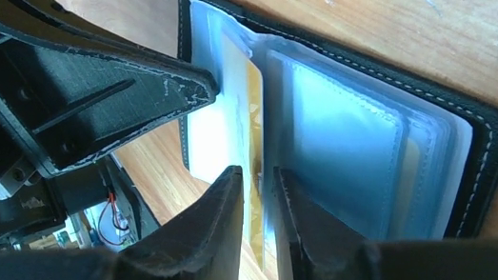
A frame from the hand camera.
how much left or right till im lined up with the card holder at (392, 144)
I need it in cm. Answer: right: 3.9 centimeters
